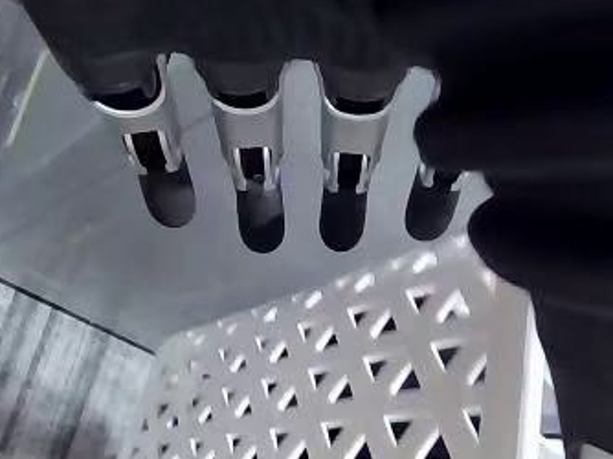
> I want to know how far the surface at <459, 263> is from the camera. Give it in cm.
19.1 cm
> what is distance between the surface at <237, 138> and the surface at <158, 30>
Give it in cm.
6.6 cm
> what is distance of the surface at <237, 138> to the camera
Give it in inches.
5.9 in
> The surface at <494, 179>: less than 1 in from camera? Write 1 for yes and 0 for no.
0
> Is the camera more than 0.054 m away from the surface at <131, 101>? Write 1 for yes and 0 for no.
1
